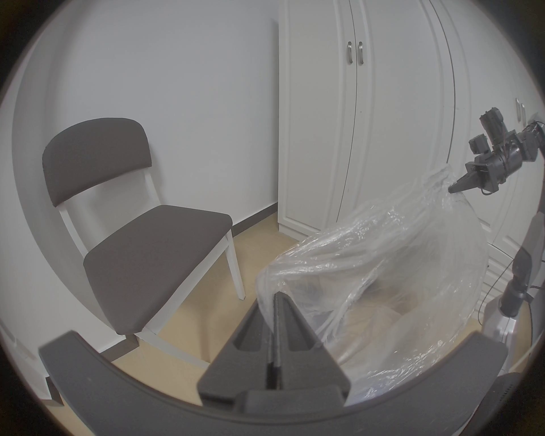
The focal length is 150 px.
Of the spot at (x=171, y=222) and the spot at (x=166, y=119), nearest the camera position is the spot at (x=171, y=222).
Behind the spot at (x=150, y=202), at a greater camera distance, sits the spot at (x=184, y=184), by 11.1cm.
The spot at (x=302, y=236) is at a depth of 95.3cm.
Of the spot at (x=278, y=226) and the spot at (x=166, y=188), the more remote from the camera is the spot at (x=278, y=226).
